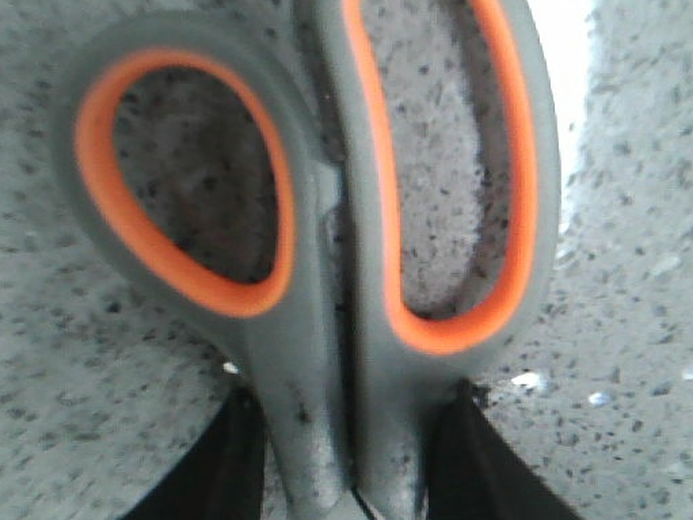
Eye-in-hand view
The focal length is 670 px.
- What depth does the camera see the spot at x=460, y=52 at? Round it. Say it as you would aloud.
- eleven centimetres
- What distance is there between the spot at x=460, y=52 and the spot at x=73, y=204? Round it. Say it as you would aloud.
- seven centimetres
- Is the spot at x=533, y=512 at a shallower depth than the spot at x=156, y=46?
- yes
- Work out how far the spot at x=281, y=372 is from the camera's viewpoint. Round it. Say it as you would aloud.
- eleven centimetres
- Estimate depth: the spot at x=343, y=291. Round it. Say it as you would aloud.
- twelve centimetres
